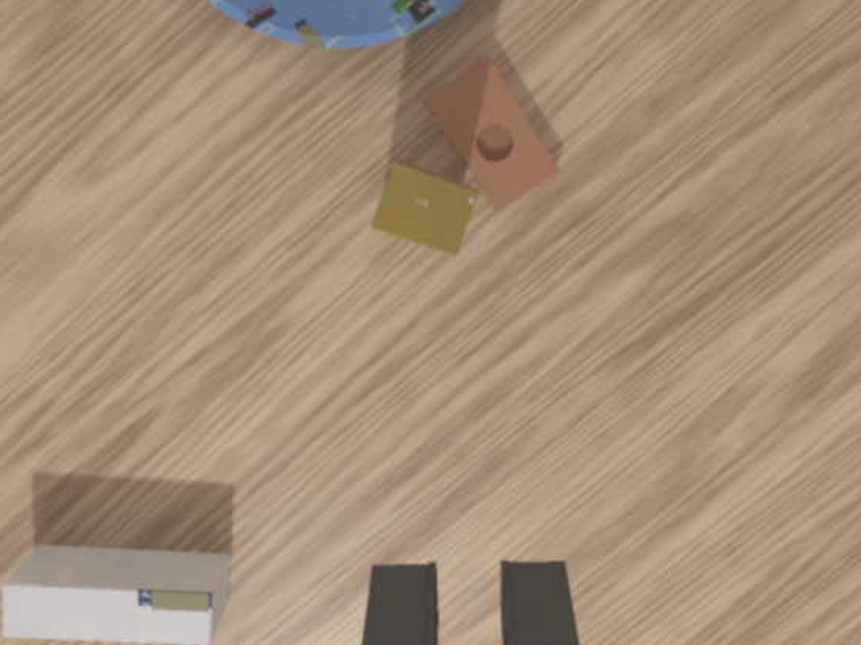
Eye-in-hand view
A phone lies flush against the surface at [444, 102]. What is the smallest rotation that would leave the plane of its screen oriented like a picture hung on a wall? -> 90°.
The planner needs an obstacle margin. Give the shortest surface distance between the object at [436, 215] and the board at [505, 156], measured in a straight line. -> 0.2 inches.
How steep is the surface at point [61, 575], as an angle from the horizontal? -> 90°.
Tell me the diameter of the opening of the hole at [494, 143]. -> 0.7 inches.
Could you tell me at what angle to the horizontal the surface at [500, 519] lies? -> 0°.
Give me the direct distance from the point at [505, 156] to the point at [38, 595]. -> 12.2 inches.
